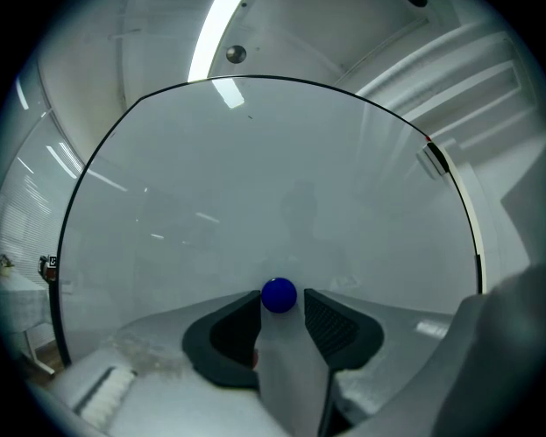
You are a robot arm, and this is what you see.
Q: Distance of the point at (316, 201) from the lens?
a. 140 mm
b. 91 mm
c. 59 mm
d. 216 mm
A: a.
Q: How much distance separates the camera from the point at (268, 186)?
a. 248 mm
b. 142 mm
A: b.
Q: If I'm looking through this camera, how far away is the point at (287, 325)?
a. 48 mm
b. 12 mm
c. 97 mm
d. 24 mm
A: c.
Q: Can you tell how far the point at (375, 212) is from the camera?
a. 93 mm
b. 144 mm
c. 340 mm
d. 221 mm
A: b.
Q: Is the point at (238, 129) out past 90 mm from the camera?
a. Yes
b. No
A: a.
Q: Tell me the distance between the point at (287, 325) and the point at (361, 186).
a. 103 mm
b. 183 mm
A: b.
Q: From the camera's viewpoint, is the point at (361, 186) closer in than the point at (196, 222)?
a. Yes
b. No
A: b.
